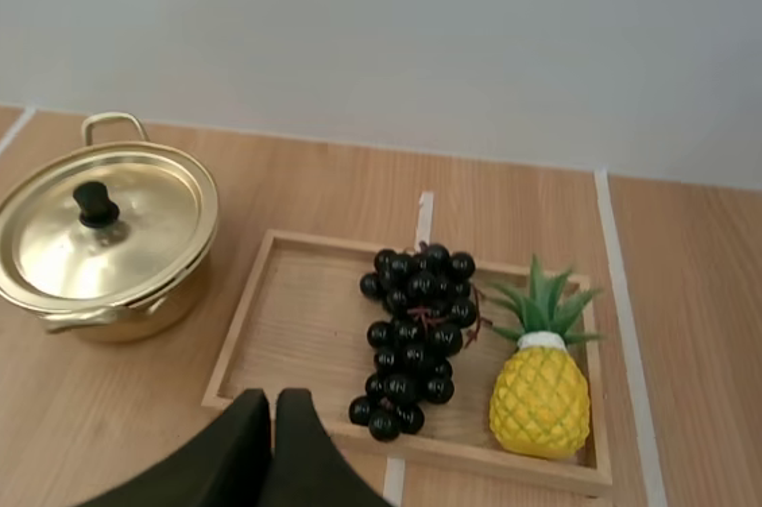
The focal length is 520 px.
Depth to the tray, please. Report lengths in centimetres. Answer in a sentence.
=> I'd estimate 40.0 cm.
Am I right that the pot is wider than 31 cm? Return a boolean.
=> False
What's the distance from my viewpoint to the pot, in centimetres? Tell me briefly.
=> Roughly 36.7 cm from the viewpoint.
